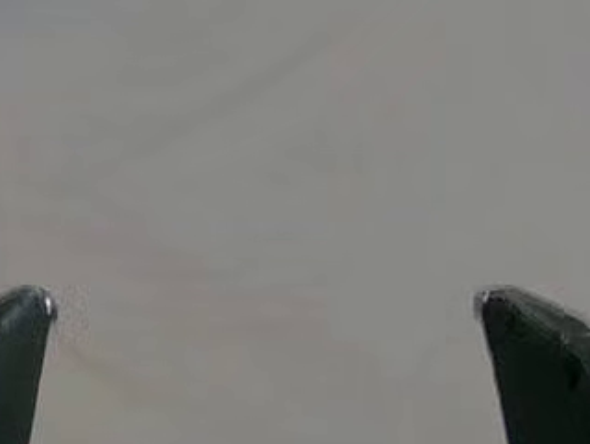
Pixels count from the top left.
From where this photo was taken, how far away is the point at column 4, row 243 (m)?
Answer:
0.476 meters
distance from camera to the point at column 128, row 317 (m)?
Answer:
0.451 meters
Need depth of the point at column 163, row 422 from the camera. Give it in m.
Answer:
0.411 meters
For this image, determine the depth of the point at column 400, row 167. Give it in m.
Answer:
0.555 meters
What's the distance from my viewpoint to the point at column 36, row 128 (m)?
Answer:
0.544 meters
Where along the depth axis is the point at column 243, row 147, counting from the camera (m)?
Answer:
0.554 meters
Work out how far the point at column 442, row 130 is from the camera's viewpoint. Give it in m.
Answer:
0.587 meters
